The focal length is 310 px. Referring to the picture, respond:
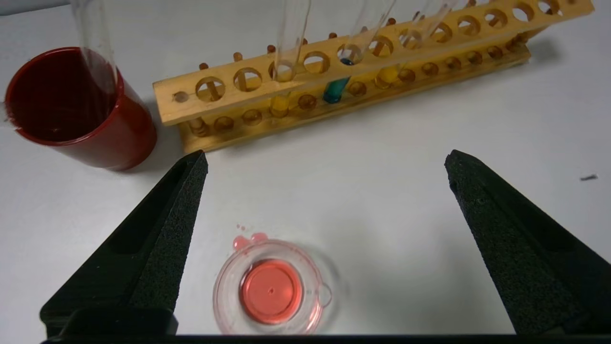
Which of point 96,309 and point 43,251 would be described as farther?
point 43,251

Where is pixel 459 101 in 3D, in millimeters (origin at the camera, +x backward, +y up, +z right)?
(-363, 81, 186)

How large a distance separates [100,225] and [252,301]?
16.3 centimetres

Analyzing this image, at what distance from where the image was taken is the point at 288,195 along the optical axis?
313 mm

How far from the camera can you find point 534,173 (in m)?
0.343

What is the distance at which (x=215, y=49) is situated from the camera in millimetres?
350

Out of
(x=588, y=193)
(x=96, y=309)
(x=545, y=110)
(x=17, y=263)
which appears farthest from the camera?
(x=545, y=110)

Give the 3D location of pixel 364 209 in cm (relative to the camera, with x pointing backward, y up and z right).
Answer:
(-31.7, -4.1, 6.4)

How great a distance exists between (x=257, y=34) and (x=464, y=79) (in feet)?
0.835

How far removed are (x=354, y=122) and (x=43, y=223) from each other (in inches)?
12.79

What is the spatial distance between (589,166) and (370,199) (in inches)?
10.36

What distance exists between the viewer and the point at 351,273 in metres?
0.298

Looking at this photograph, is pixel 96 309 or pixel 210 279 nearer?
pixel 96 309

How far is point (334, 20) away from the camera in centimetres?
37.3

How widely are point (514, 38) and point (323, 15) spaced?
0.223 metres

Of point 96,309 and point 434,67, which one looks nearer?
point 96,309

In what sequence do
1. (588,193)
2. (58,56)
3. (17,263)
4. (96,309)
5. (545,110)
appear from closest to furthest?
(96,309) < (58,56) < (17,263) < (588,193) < (545,110)

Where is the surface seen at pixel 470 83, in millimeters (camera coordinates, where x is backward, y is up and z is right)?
(-371, 105, 204)

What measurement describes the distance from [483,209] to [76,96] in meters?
0.314

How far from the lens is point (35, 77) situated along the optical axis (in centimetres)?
23.7

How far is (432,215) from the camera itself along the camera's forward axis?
12.61 inches

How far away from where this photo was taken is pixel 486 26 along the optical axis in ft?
0.957

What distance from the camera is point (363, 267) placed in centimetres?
30.0
